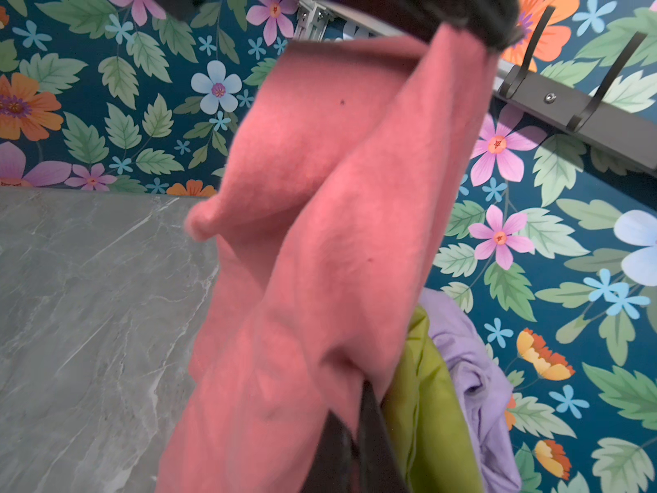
The point at (640, 60) from the black hook rail located at (604, 111), distance?
(A) 0.10 m
(B) 0.04 m
(C) 0.03 m
(D) 0.07 m
D
Report the depth value at the black hook rail located at (604, 111).
(A) 0.23 m
(B) 0.46 m
A
Tell me the distance from the camera to the point at (297, 162).
(A) 0.08 m
(B) 0.13 m
(C) 0.20 m
A
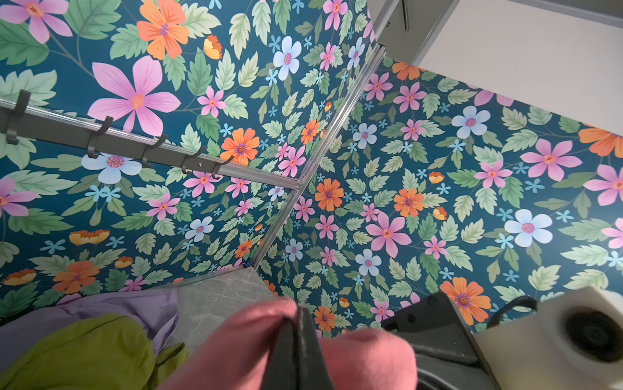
The point at (540, 56) from the lilac-purple cloth located at (128, 304), distance?
(A) 0.80 m
(B) 1.23 m
(C) 2.93 m
(D) 1.90 m
B
Report the depth value at the point at (426, 211).
(A) 1.13 m
(B) 0.67 m
B
Tell me the distance from the camera to the lilac-purple cloth located at (128, 304).
(A) 0.53 m
(B) 1.02 m
(C) 1.94 m
(D) 3.68 m
A
